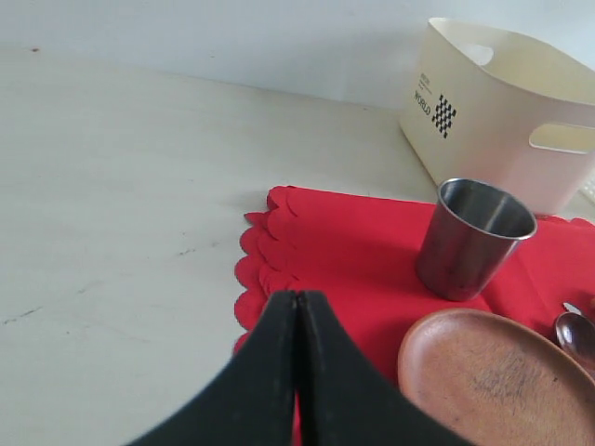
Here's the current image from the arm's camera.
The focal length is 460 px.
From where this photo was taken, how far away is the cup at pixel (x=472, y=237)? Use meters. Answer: 0.330 m
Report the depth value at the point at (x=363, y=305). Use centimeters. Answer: 34.5 cm
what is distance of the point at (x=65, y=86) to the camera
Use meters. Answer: 0.534 m
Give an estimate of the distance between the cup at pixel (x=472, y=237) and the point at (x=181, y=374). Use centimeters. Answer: 21.7 cm
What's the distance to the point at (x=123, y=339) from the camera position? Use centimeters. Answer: 28.5 cm
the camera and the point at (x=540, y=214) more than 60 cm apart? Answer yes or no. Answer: no
